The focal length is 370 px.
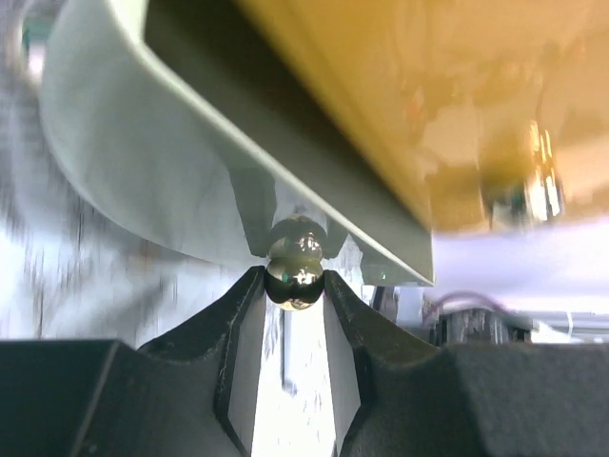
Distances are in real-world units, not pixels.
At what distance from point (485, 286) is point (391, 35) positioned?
711mm

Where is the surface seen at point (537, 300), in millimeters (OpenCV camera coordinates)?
(438, 125, 674)

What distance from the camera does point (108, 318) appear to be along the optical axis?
13.6 centimetres

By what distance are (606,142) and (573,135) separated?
0.014 m

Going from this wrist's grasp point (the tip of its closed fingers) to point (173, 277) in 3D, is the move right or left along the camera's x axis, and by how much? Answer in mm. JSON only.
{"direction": "left", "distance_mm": 53}

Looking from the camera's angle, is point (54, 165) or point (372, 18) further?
point (54, 165)

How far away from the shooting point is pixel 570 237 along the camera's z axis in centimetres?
57.4

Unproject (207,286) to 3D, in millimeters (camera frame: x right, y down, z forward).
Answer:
(-44, 27, 185)

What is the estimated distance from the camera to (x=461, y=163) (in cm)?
12.7

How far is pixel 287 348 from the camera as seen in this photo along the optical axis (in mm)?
250

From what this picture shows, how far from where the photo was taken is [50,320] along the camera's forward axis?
0.388 feet

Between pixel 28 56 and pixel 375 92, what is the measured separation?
0.109 metres

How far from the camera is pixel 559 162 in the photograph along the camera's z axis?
0.400 ft

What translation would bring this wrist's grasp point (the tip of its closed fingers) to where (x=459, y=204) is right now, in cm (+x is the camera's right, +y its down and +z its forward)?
(7.4, -3.0, 1.7)

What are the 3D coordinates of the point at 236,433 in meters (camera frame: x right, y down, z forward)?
(-0.013, 0.042, 0.077)

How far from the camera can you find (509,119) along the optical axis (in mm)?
101

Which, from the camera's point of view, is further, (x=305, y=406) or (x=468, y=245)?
(x=468, y=245)

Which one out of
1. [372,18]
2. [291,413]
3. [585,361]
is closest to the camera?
[585,361]

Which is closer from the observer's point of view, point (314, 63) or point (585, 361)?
point (585, 361)

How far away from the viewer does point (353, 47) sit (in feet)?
0.269

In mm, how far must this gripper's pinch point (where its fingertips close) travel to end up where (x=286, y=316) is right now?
109

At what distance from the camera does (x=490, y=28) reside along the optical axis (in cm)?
7.2

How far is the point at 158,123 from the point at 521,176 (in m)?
0.125

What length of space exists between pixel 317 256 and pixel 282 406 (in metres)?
0.150

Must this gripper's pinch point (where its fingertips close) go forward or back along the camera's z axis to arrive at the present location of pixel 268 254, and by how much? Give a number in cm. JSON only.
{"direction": "back", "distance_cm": 1.9}

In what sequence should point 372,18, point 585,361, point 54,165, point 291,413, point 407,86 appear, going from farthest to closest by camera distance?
point 291,413 → point 54,165 → point 407,86 → point 372,18 → point 585,361

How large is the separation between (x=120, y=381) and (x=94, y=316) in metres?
0.112
